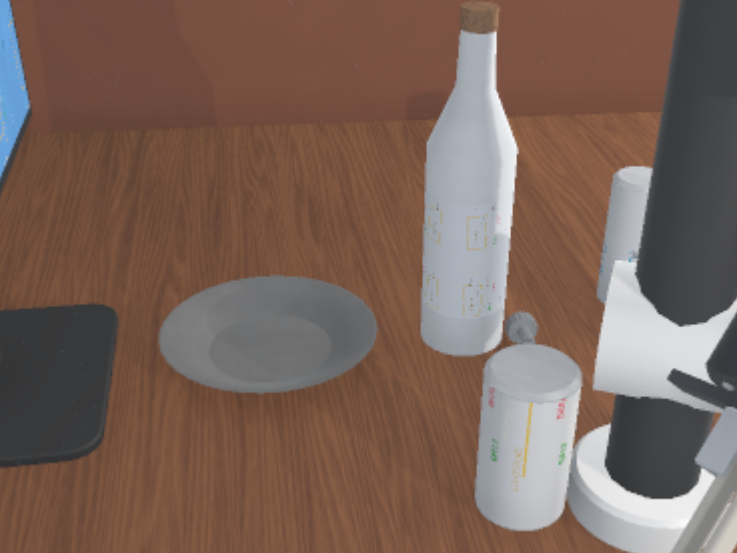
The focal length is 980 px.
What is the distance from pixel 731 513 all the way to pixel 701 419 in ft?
0.911

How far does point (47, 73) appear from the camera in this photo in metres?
1.297

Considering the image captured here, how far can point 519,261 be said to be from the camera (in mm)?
1034

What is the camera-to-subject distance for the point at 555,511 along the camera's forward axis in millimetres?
685

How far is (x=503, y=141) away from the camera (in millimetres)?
795

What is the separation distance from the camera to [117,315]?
3.038 feet

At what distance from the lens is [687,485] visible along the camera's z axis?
0.665 m

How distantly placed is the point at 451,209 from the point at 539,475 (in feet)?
0.822

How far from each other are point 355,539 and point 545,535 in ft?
0.442

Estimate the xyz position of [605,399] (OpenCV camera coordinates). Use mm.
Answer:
(202, 105, 822)

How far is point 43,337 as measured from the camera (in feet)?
2.923

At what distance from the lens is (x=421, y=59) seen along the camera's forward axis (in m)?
1.347

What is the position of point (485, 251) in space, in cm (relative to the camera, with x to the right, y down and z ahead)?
(10.0, -2.1, 83.0)

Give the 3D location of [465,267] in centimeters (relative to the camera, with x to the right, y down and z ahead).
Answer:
(8.3, -0.8, 83.5)

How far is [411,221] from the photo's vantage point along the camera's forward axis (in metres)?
1.115

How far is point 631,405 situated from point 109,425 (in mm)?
413
